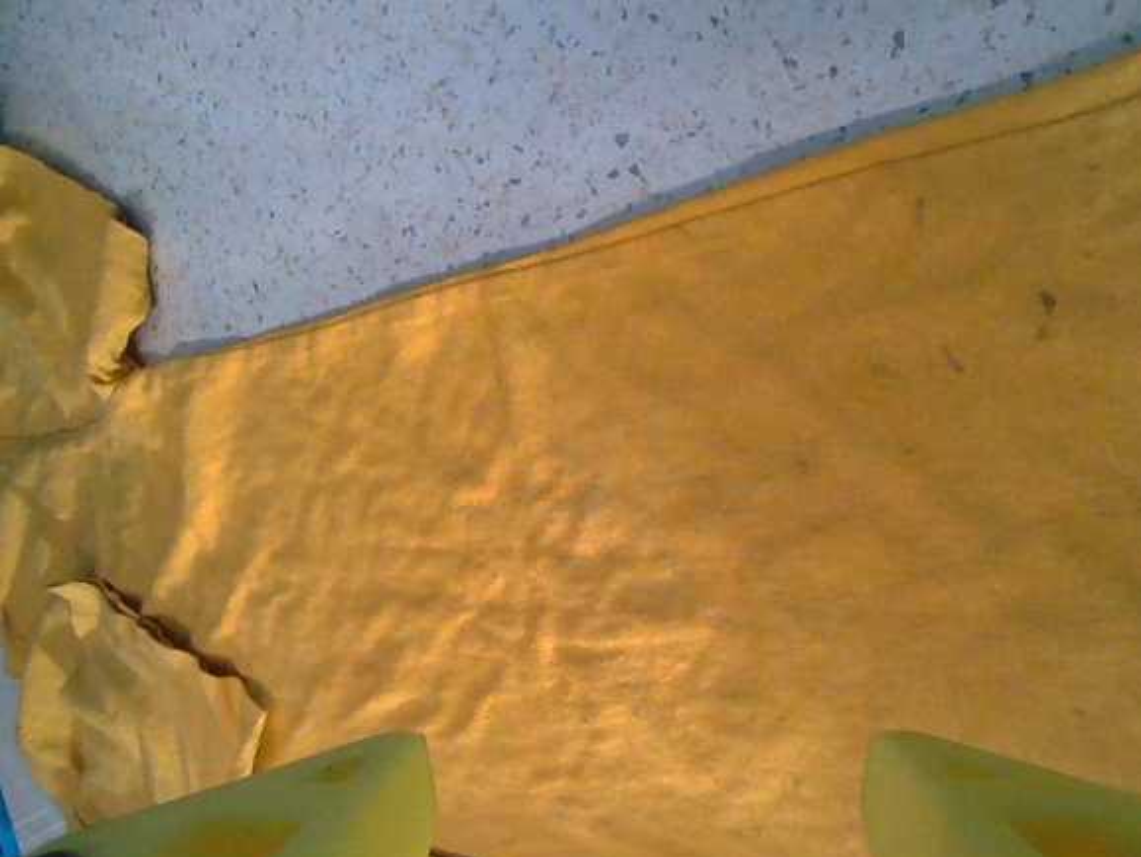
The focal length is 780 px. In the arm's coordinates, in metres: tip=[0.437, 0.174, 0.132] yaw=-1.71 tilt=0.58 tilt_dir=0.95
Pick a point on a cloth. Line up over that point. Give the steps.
Cloth: pixel (865, 443)
Where the gripper would land: (880, 536)
Offset right in the image ≈ -0.004 m
Offset up in the image ≈ 0.024 m
Image right, in the arm's axes = (cos(yaw), sin(yaw)) = (cos(-1.71), sin(-1.71)) = (-0.139, -0.990)
Image up, in the arm's axes = (-sin(yaw), cos(yaw)) = (0.990, -0.139)
Move = offset right × image right + offset up × image up = -0.004 × (-0.139, -0.990) + 0.024 × (0.990, -0.139) = (0.024, 0.001) m
Target = tip + move = (0.437, 0.174) + (0.024, 0.001) = (0.461, 0.175) m
Distance to move = √(0.024² + 0.001²) = 0.024 m
Lined up before moving (within 0.02 m)? 0.024 ≥ 0.02, so no
